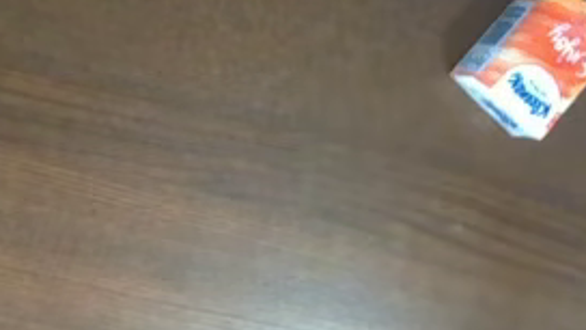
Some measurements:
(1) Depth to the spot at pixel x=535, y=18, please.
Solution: roughly 37.4 centimeters
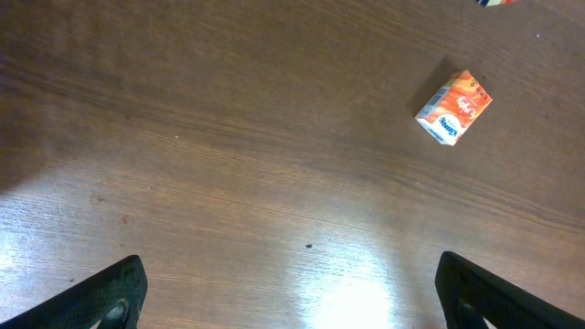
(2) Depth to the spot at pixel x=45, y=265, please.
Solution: roughly 31.5 centimeters
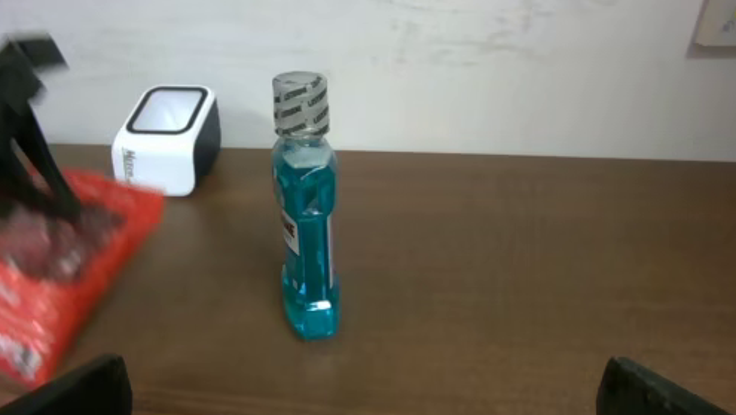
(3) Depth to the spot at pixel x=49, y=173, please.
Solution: roughly 30.9 centimeters
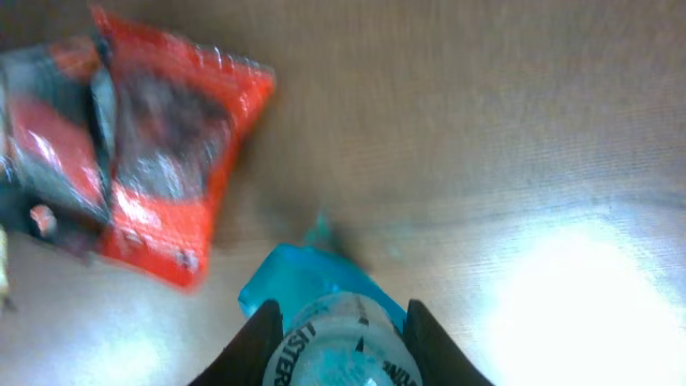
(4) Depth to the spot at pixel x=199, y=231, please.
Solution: roughly 23.5 centimeters
